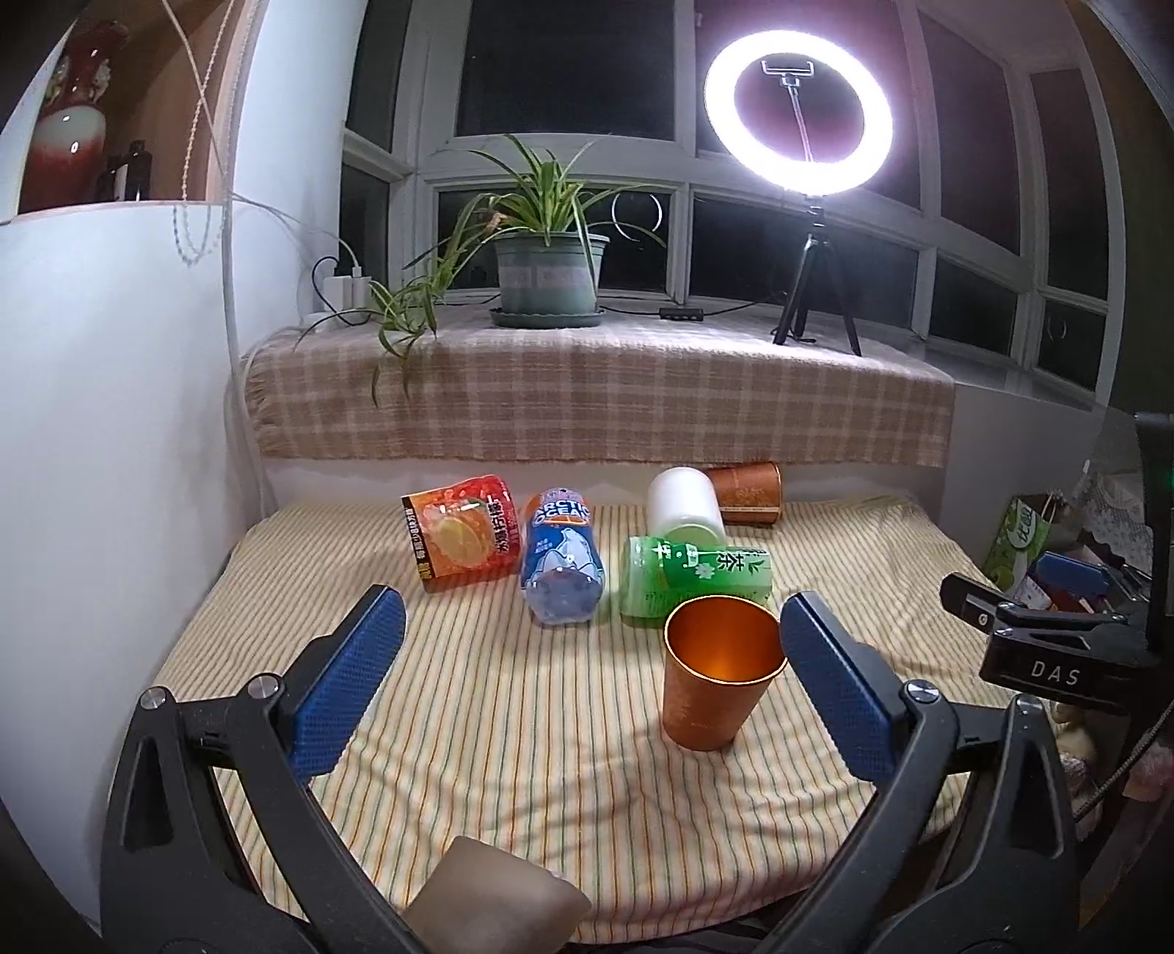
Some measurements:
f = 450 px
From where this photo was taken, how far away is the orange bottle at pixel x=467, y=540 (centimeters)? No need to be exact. 36cm
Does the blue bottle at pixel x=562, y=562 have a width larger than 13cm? no
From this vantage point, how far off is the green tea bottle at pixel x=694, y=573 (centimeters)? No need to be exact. 33cm
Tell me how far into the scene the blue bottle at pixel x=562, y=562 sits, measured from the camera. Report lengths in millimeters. 322mm
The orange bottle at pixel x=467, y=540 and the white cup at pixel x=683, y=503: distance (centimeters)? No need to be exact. 19cm
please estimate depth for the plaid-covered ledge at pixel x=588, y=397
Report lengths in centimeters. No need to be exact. 46cm
